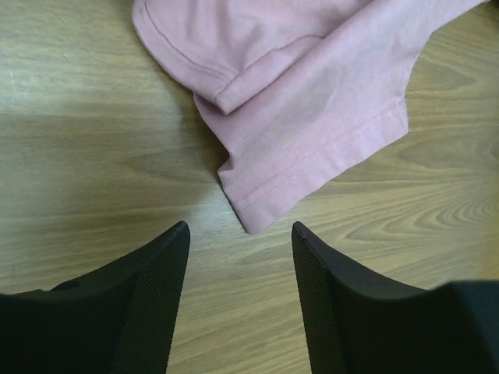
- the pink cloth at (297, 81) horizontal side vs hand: right
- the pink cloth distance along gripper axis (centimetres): 5.9
